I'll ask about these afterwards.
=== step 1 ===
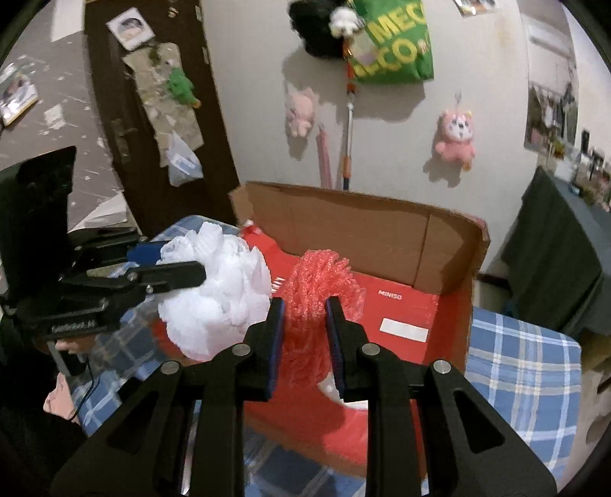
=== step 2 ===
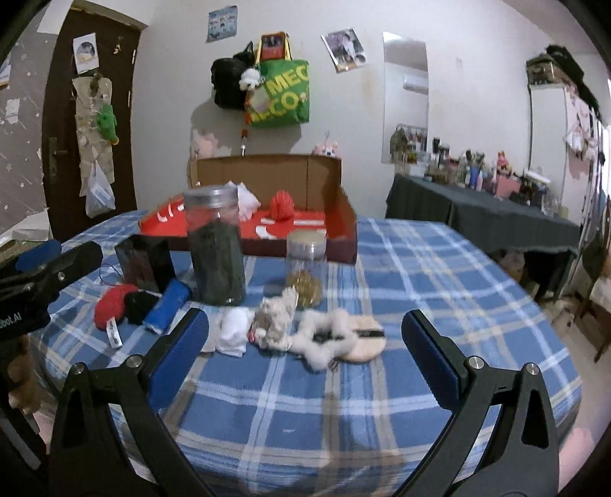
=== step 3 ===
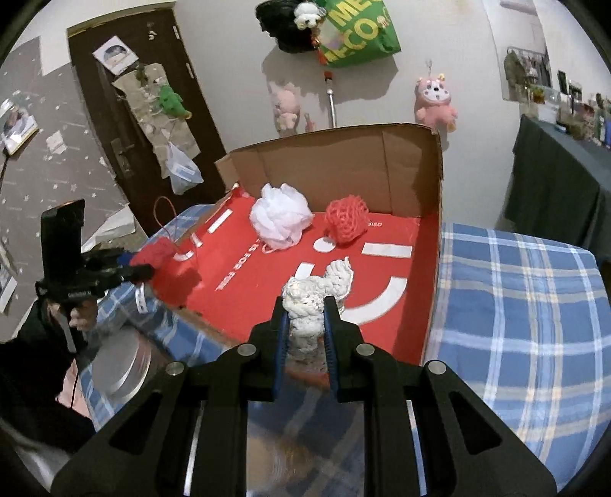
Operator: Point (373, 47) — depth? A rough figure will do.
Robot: about 624 mm
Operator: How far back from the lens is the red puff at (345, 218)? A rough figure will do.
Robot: about 286 mm
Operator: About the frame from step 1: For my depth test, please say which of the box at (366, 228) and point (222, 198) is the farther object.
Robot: point (222, 198)
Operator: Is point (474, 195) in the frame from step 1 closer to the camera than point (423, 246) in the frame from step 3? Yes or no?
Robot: no
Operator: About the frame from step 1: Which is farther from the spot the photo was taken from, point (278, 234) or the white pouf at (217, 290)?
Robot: point (278, 234)
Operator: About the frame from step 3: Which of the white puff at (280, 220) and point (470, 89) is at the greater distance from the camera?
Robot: point (470, 89)
